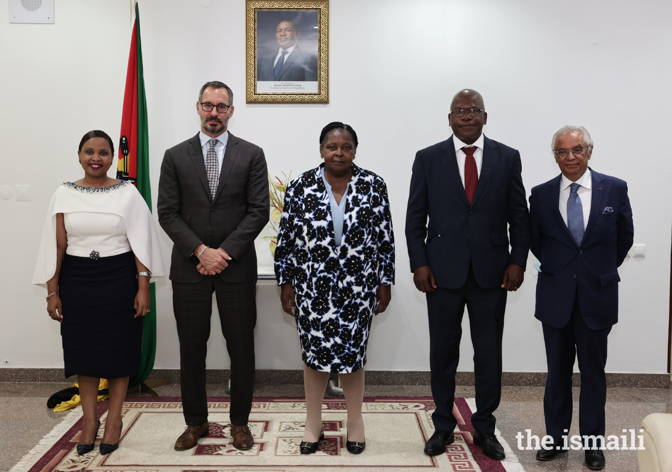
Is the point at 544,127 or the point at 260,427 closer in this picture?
the point at 260,427

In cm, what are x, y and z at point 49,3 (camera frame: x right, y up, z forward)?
(-215, 175, 401)

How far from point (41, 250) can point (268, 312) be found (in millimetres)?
1807

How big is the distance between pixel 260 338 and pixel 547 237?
2.34 m

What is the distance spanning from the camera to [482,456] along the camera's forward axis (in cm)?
284

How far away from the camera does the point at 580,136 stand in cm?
270

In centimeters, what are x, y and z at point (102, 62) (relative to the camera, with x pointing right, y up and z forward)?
(-177, 132, 405)

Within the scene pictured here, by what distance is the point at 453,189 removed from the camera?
9.14 feet

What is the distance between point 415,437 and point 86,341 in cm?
190

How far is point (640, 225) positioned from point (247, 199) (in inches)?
120

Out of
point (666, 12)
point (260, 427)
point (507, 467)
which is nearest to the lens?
point (507, 467)

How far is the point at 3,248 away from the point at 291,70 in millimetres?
2610

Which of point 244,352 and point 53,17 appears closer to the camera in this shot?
point 244,352

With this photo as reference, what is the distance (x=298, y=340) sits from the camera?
4199 millimetres

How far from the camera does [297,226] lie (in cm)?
274

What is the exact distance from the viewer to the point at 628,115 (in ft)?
13.3

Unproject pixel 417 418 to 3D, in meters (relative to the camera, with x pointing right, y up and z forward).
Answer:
(0.51, -1.15, 3.36)

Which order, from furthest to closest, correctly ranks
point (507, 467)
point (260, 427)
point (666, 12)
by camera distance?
point (666, 12)
point (260, 427)
point (507, 467)

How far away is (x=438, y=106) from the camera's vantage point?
160 inches

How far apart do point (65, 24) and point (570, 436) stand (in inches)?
176

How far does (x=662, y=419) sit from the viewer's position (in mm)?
1764

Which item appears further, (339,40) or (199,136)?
(339,40)

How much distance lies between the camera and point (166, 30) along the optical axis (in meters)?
4.02
